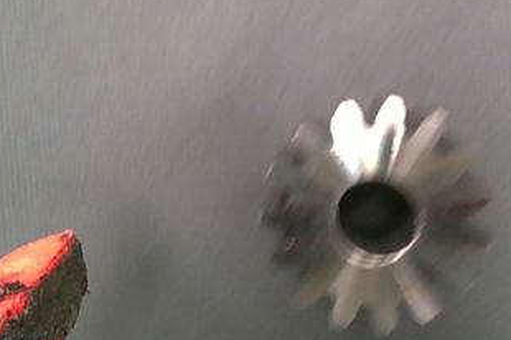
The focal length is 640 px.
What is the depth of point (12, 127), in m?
0.137
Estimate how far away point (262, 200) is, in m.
0.138
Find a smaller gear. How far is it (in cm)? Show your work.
Location: (361, 245)
Edge pixels: (330, 125), (430, 319)
Span in the image = √((430 - 330)² + (319 - 125)²) = 218 px
Actual span ≈ 4.1 cm
Distance = focal length × actual span / span in the image = 640 × 4.1 / 218 = 12.0 cm
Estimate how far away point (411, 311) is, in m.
0.140
